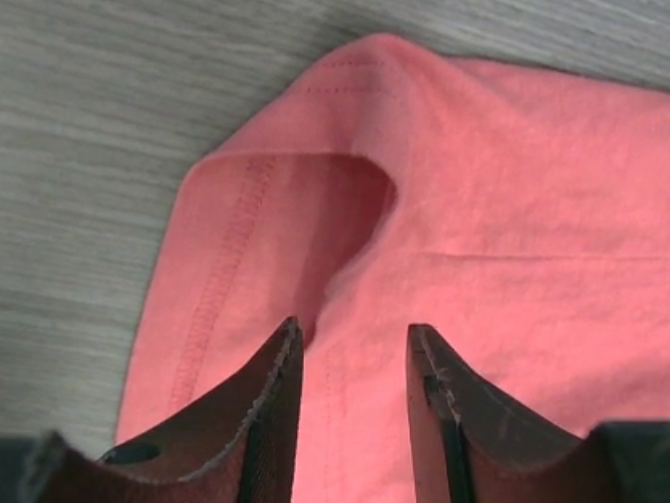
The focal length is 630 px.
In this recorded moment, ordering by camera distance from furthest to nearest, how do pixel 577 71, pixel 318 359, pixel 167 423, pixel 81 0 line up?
pixel 318 359 → pixel 577 71 → pixel 81 0 → pixel 167 423

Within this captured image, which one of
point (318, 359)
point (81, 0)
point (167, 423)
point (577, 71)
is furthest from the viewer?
point (318, 359)

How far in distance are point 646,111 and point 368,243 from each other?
87mm

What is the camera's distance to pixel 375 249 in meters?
0.17

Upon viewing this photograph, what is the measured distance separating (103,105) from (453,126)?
0.09 metres

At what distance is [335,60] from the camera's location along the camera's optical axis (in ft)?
0.49

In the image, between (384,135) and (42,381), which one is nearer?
(384,135)

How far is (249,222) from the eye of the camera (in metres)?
0.17

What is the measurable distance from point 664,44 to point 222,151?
122mm

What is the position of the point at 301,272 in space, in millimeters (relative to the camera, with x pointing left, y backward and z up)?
(9, -178, -6)

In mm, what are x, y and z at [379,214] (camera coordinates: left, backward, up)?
(-12, -173, 10)

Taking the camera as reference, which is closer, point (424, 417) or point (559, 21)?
point (424, 417)

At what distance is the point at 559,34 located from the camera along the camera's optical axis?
16.1 centimetres

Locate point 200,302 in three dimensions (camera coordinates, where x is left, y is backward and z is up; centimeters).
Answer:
(3.7, -17.8, -1.4)

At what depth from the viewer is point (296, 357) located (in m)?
0.13

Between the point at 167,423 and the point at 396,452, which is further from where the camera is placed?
the point at 396,452

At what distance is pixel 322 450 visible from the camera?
20.4 cm

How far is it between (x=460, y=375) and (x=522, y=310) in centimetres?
9.4

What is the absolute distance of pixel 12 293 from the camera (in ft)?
0.56

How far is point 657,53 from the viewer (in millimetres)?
167

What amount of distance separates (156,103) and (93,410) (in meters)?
0.09

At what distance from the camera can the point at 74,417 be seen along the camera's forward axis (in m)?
0.19

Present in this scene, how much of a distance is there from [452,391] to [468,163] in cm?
8.8
